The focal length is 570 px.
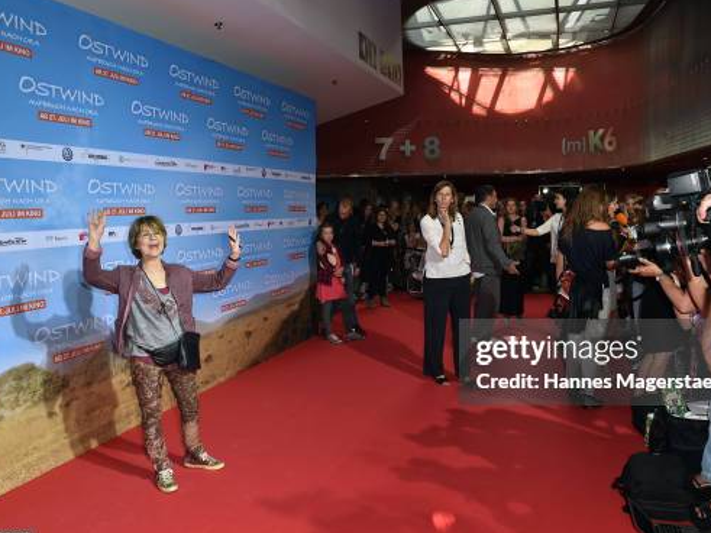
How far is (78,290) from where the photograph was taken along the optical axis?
3470mm

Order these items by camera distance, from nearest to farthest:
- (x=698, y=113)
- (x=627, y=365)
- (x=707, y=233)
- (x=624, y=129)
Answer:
(x=707, y=233) → (x=627, y=365) → (x=698, y=113) → (x=624, y=129)

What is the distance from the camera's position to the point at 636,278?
152 inches

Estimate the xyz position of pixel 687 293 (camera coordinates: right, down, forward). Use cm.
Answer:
(162, 13, 272)

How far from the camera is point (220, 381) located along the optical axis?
190 inches

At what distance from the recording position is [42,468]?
3243 mm

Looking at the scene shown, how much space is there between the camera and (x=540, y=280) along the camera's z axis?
9.52 m

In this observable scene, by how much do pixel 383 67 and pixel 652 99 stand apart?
614 cm

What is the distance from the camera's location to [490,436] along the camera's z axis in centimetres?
352

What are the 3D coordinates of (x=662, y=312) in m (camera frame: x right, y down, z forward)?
(1.84, 0.27, 3.35)

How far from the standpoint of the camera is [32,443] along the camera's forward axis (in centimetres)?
319

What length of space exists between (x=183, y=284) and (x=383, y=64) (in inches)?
182

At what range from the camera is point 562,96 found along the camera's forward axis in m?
10.7

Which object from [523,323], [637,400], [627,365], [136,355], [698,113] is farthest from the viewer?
[698,113]

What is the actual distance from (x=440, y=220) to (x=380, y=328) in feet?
8.70

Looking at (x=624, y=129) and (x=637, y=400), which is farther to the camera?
(x=624, y=129)

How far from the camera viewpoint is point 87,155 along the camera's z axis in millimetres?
3548

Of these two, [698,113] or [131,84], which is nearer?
[131,84]

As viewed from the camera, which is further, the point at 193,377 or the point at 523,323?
the point at 523,323

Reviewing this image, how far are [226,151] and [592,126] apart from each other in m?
8.13

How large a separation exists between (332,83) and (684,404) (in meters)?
4.67

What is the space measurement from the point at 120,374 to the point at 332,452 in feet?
5.00

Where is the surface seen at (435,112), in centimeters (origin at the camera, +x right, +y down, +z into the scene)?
(153, -295, 1086)
